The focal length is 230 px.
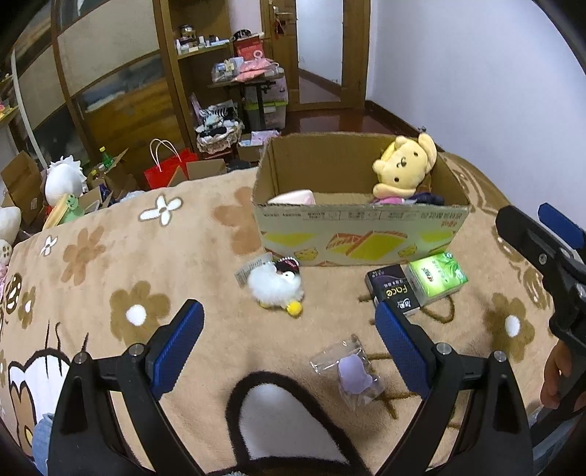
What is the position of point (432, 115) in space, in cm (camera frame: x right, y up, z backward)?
(97.7, 84.3, -113.9)

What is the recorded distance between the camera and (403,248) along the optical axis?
9.62 inches

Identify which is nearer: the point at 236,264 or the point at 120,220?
the point at 236,264

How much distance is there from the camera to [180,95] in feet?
3.030

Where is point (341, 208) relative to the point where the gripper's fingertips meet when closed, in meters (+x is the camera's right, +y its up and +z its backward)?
(0.047, 0.063, -0.068)

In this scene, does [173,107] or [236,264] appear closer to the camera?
[236,264]

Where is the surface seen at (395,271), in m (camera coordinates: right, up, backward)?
(0.124, -0.038, -0.245)

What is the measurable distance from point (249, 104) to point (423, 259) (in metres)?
1.443

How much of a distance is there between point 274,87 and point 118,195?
1.107m

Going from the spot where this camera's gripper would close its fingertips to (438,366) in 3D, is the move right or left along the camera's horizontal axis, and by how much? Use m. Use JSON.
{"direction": "right", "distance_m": 0.053}

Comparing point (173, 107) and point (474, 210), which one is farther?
point (173, 107)

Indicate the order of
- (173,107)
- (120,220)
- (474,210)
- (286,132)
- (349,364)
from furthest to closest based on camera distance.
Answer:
(286,132) → (173,107) → (120,220) → (474,210) → (349,364)

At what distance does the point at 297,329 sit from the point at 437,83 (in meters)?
1.630

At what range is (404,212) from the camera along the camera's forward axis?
0.197 metres

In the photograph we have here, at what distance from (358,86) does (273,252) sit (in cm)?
208.5

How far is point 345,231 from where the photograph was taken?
227 mm

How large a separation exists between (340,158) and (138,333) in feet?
1.221

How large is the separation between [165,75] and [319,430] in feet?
4.586

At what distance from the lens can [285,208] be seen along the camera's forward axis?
0.204 metres

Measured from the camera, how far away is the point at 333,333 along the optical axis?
0.228 metres

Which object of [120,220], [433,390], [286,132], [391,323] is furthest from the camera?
[286,132]

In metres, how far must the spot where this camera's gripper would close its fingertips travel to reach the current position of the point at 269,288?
0.097

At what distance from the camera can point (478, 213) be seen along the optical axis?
0.310 m

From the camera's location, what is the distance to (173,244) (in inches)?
12.66

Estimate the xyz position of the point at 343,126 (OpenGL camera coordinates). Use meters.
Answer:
(0.427, 0.900, -1.599)

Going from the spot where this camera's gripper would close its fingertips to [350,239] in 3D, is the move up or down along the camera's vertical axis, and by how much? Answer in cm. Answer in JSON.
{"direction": "up", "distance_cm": 3.5}

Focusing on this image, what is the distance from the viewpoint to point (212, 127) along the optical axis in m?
1.083
